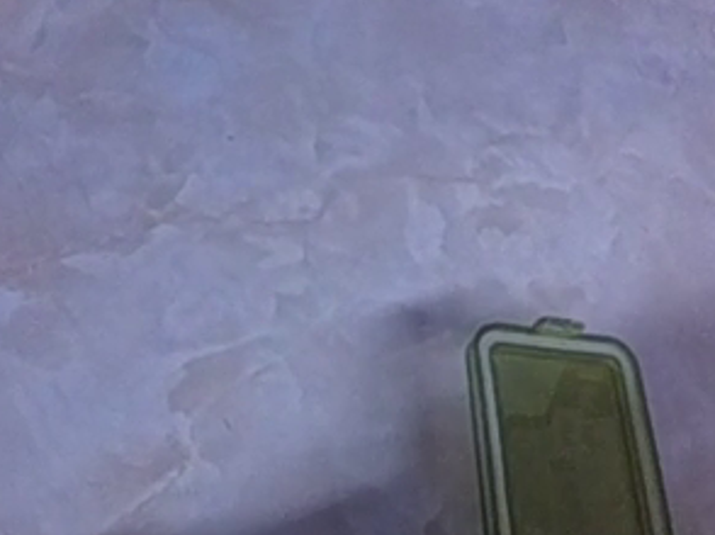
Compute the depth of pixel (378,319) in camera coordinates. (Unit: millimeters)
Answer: Pixel (378,319) sits about 142 mm away.
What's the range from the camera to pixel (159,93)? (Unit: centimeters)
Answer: 15.3 cm or so.
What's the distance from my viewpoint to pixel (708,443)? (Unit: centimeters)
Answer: Close to 14.9 cm.
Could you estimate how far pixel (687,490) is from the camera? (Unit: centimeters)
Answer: 14.2 cm or so.
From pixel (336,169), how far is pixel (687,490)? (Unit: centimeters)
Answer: That's roughly 8.6 cm.
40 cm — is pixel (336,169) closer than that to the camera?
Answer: yes
